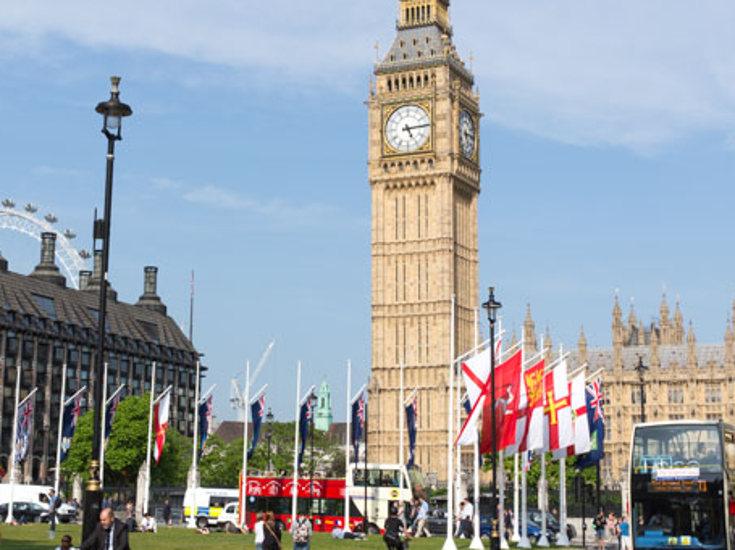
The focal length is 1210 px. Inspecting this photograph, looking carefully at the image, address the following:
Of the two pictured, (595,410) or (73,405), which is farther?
(73,405)

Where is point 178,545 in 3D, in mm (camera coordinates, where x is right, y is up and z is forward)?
(-6451, -9239, 41162)

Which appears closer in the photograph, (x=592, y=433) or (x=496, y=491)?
(x=496, y=491)

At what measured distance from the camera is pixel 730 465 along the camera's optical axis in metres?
32.1

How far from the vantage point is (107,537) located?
19.0 meters

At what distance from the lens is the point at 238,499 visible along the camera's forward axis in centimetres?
6879

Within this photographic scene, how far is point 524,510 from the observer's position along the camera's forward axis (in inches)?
2228

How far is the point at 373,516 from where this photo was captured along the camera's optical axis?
66665 mm

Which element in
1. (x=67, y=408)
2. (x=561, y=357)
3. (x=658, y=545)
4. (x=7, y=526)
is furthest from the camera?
(x=67, y=408)

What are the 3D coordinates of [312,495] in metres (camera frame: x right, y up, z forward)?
(-2.94, -11.70, 64.27)

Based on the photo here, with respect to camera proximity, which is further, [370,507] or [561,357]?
[370,507]

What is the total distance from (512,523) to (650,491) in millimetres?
29354

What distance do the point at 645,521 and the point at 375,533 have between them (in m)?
35.5

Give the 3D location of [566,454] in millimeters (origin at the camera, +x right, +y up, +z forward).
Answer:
(7866, -7115, 48812)

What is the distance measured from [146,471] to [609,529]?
2706cm

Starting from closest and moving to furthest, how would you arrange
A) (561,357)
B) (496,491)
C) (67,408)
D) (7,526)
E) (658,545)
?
(658,545)
(496,491)
(561,357)
(7,526)
(67,408)

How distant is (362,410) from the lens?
55.3m

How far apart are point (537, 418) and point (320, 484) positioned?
73.3ft

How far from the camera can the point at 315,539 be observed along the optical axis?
53.4 meters

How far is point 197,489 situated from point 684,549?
146ft

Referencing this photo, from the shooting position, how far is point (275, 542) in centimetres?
3022

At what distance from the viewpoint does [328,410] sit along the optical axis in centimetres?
5924

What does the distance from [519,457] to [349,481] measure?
1534 centimetres
